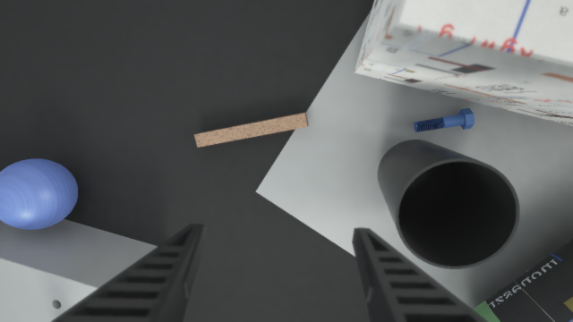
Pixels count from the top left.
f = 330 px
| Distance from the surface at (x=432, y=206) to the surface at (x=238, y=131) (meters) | 0.154 |
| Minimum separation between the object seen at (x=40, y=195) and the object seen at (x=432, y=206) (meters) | 0.241 |
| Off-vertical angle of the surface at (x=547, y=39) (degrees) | 90 |
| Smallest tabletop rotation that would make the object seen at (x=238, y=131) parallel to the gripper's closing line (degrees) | 13 |
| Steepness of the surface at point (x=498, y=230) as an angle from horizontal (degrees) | 89 |
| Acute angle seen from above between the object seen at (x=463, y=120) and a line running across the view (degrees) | 11 |
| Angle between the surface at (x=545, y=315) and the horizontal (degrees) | 56 |
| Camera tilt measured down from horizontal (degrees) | 76 |
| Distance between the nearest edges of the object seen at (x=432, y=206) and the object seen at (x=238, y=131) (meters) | 0.060 |
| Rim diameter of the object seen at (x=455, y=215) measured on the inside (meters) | 0.054 |
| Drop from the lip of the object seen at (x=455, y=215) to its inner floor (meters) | 0.081 |
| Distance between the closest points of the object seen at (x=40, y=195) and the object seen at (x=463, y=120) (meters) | 0.271 |
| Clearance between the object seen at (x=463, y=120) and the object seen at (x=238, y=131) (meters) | 0.076 |
